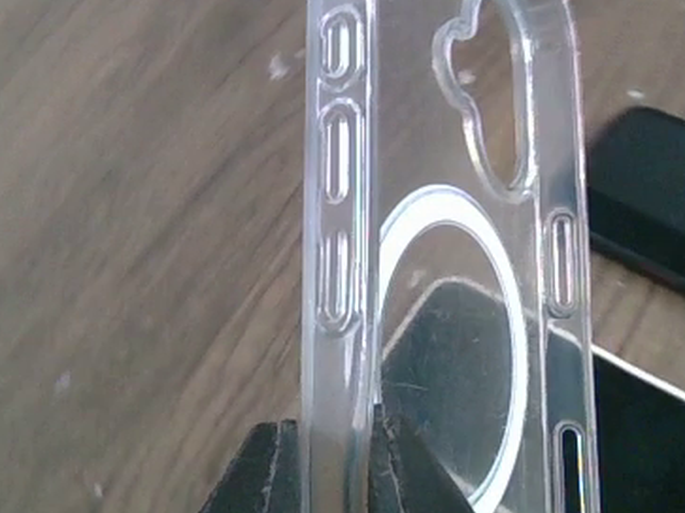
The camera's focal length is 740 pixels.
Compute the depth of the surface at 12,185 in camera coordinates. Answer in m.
Its depth is about 0.44 metres.
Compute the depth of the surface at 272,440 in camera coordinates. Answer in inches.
3 inches.
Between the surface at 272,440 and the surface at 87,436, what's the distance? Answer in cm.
Around 30 centimetres.
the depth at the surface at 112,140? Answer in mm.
Around 438 millimetres.
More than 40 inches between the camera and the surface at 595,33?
No
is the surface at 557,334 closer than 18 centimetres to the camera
Yes
